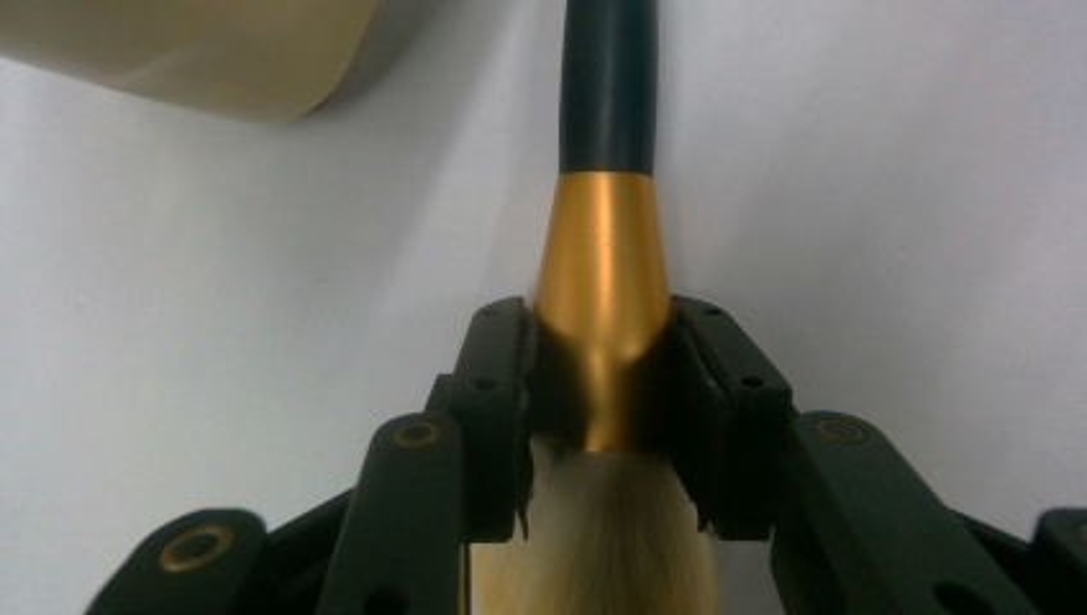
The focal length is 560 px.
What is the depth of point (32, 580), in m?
0.138
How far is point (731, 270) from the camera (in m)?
0.108
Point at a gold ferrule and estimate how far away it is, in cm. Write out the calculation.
Location: (601, 293)
Edges: (601, 172), (601, 449)
Size in the image = 449 − 172 = 277 px
Physical size ≈ 4.0 cm
Distance from the camera = focal length × physical size ÷ size in the image = 560 × 4.0 ÷ 277 = 8.1 cm
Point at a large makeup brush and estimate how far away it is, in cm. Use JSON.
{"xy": [614, 557], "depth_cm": 7.8}
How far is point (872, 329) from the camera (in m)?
0.107
